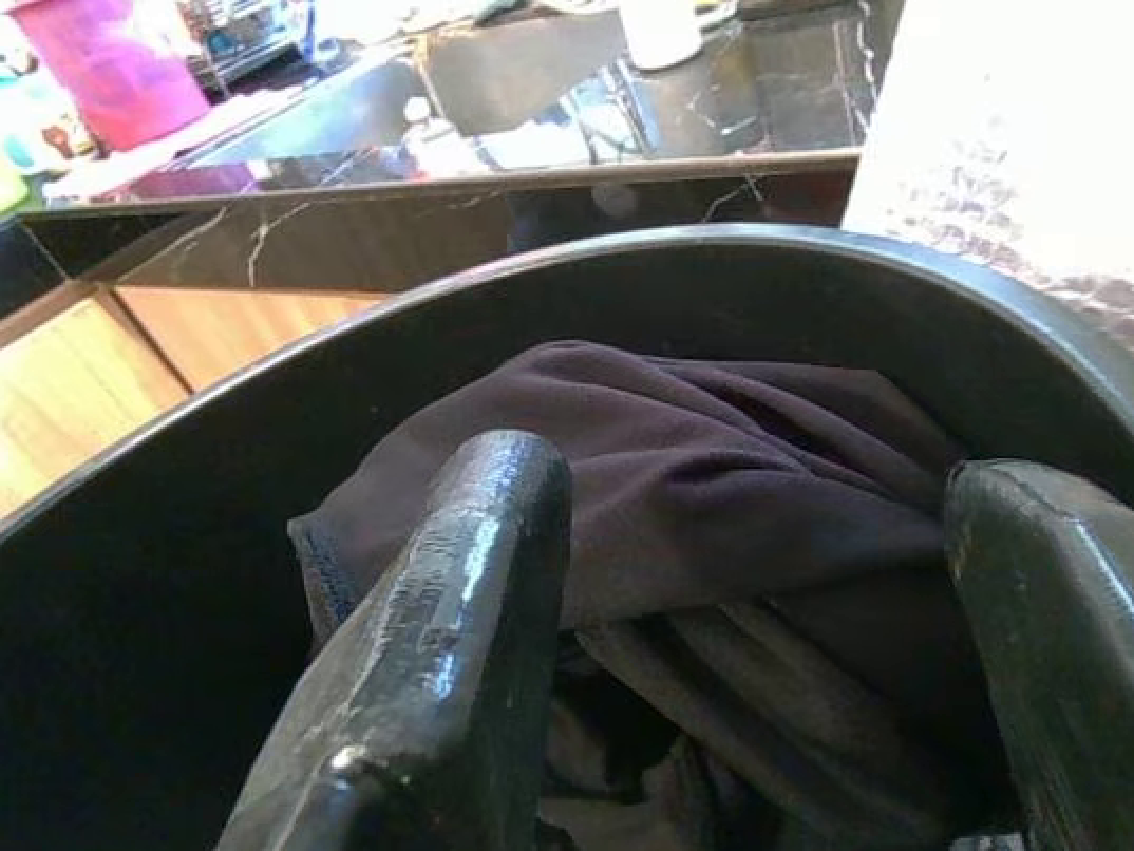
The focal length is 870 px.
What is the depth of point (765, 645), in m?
0.15
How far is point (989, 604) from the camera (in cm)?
9.5
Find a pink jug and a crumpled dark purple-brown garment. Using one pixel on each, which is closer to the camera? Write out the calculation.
Pink jug: at (106, 55), depth ≈ 111.0 cm
Crumpled dark purple-brown garment: at (697, 507), depth ≈ 15.4 cm
Compare the depths: 15.4 < 111.0
Answer: crumpled dark purple-brown garment
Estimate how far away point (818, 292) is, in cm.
21.3
